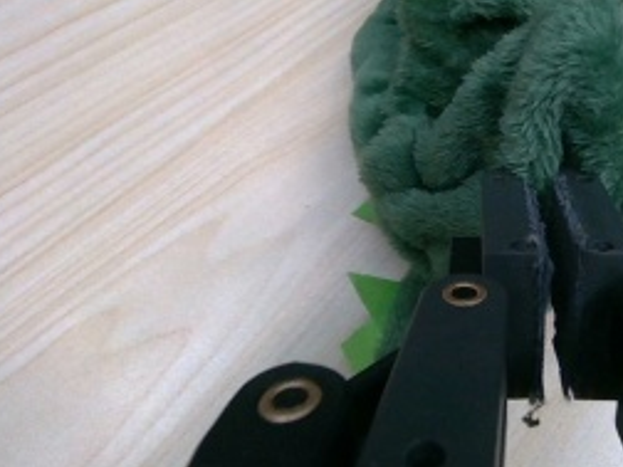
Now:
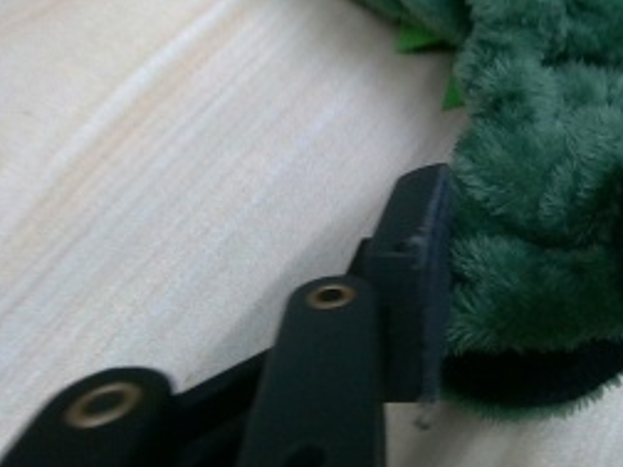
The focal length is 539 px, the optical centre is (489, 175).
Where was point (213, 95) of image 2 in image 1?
hidden
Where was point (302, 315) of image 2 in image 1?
on the gripper
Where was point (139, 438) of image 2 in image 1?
on the gripper
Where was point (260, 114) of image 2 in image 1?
hidden
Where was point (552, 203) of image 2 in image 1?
out of view
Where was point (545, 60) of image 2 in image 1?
out of view
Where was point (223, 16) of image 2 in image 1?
hidden
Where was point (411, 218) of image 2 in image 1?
on the gripper
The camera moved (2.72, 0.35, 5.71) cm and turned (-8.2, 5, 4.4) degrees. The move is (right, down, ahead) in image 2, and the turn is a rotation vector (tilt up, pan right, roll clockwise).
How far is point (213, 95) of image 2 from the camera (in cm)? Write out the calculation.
In image 1: hidden, so can't triangulate
Depth by eye: about 13.4 cm
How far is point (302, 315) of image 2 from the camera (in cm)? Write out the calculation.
In image 1: it moves with the camera, so can't triangulate
Depth by eye: about 6.4 cm
